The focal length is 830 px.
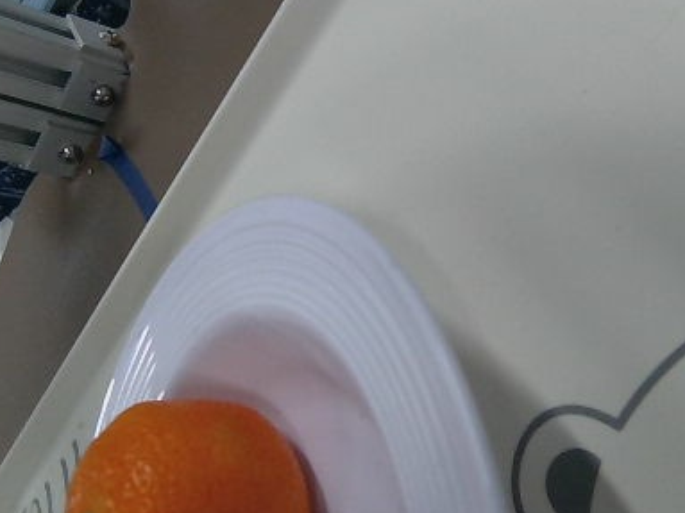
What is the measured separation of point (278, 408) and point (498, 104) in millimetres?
101

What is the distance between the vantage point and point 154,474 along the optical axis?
19.6 cm

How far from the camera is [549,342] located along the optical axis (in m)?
0.197

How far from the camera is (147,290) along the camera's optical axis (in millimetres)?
329

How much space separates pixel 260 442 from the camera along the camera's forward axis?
0.214 metres

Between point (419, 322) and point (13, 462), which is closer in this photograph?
point (419, 322)

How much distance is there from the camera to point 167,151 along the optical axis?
335 millimetres

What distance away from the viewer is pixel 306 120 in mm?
273

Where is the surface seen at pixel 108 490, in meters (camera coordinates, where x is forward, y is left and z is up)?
(0.197, 0.055, -0.055)

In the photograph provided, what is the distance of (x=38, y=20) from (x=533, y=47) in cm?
22.6

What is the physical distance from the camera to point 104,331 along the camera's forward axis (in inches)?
13.44

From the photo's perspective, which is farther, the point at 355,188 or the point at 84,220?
the point at 84,220

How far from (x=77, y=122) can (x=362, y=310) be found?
231mm

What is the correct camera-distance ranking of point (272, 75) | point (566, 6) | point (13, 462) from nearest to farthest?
point (566, 6), point (272, 75), point (13, 462)

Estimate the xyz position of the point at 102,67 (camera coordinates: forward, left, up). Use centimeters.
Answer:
(35.4, 10.3, 8.2)

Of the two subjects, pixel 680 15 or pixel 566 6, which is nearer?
pixel 680 15

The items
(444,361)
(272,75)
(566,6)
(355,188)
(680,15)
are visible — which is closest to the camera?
(444,361)

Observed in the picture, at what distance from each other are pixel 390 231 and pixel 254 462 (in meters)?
0.076

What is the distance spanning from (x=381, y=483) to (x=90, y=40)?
0.802 ft

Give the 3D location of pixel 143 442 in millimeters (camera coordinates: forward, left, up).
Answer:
(204, 49, -45)

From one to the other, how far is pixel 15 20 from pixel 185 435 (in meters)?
0.211

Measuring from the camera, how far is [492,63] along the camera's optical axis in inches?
8.66

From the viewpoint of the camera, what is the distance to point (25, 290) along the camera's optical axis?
41.4 centimetres
